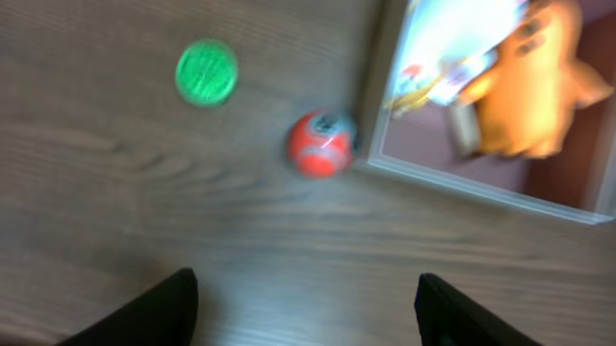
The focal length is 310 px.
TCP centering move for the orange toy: 20 centimetres right, then 3 centimetres up
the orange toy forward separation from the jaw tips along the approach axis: 20 centimetres
